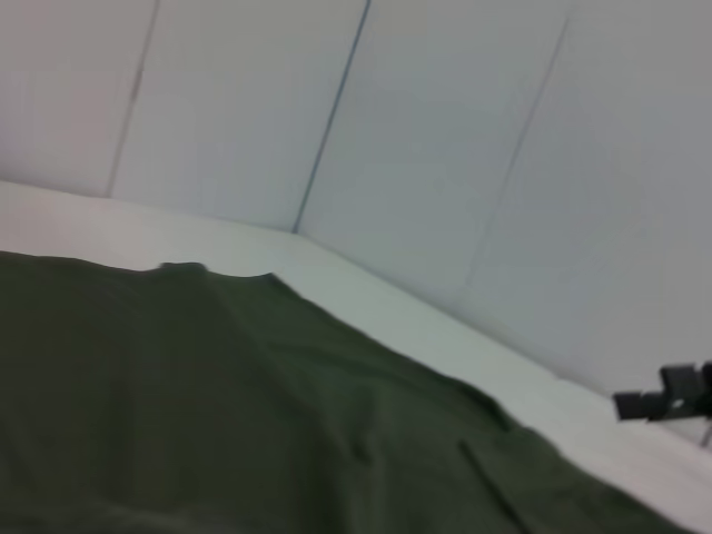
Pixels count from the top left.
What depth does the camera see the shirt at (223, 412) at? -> 467 millimeters
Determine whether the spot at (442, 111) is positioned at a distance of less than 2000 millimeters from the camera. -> Yes
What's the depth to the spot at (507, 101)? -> 1039 millimeters
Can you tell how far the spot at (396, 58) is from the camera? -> 1178 millimeters
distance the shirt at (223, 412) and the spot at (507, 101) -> 750 millimeters
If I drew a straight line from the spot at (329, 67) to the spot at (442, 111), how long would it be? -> 235 millimeters
